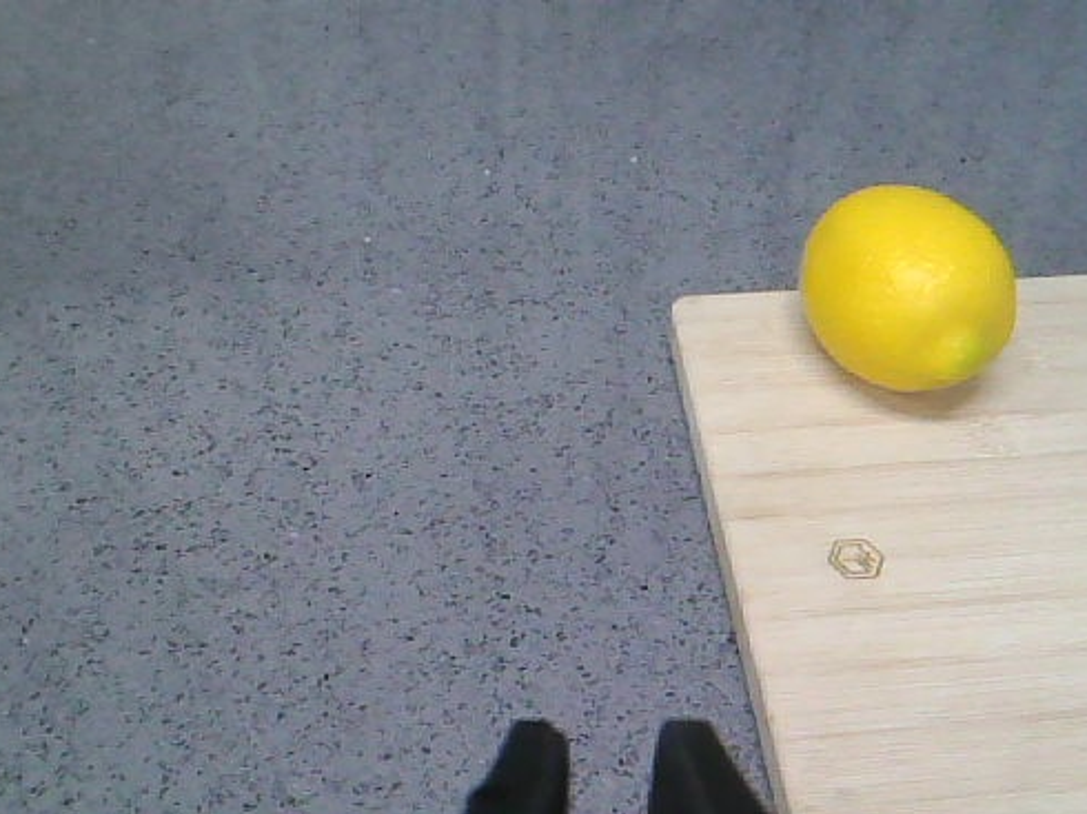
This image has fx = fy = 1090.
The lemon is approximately 70 mm in width.
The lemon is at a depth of 358 mm.
